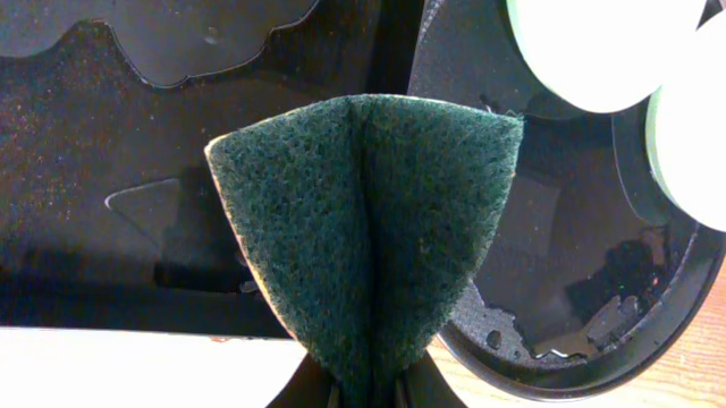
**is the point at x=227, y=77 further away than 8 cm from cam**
Yes

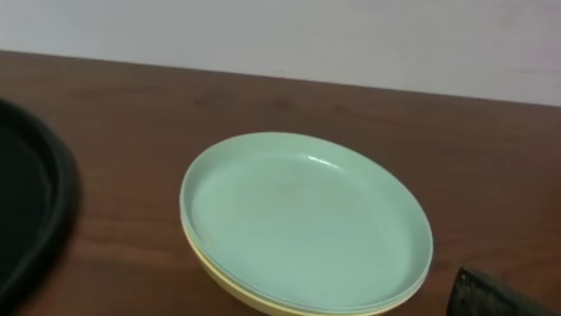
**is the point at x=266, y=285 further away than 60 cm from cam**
No

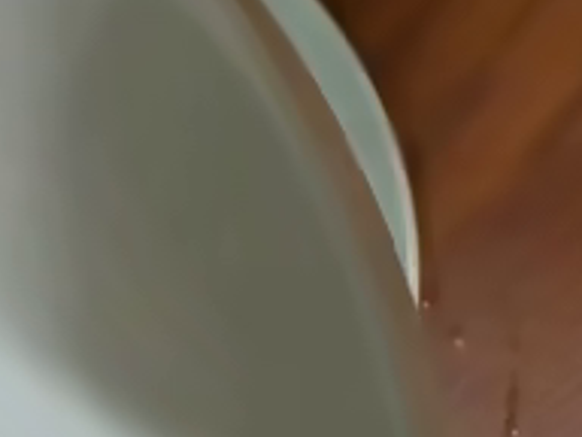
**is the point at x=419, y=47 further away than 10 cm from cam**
Yes

